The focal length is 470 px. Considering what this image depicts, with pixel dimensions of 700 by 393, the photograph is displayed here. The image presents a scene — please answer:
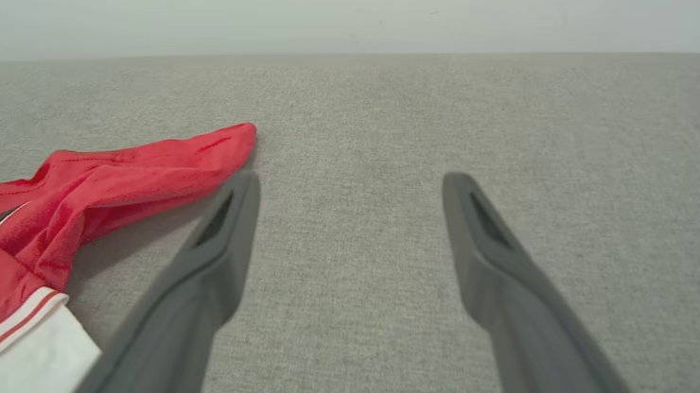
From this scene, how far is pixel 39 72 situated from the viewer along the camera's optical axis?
1.653 ft

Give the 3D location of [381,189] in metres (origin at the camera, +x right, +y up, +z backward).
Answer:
(0.020, 0.005, -0.303)

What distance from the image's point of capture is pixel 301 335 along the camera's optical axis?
23.9 centimetres

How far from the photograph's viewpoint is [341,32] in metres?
0.621

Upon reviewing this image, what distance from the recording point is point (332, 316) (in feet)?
0.802

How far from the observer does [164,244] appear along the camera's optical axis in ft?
0.936

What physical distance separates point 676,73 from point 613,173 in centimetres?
17.6

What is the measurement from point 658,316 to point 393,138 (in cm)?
19.3

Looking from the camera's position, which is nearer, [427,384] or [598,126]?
[427,384]

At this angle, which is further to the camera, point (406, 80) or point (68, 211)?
point (406, 80)

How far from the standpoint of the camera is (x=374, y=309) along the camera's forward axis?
24.5 centimetres

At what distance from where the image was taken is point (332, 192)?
305 mm

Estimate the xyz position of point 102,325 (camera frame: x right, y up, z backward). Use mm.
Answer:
(-133, -69, -251)

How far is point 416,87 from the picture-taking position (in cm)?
39.8

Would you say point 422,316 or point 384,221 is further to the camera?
point 384,221

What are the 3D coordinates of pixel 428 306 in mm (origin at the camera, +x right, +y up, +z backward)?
(40, -56, -244)

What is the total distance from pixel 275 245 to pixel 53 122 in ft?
0.889

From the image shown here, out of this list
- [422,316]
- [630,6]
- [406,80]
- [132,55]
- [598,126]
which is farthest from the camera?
[132,55]

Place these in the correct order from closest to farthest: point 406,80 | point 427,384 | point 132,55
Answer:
point 427,384
point 406,80
point 132,55

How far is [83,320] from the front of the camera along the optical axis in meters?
0.254

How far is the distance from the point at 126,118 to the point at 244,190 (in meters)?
0.347

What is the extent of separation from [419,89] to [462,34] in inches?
9.91

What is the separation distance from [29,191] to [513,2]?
546mm
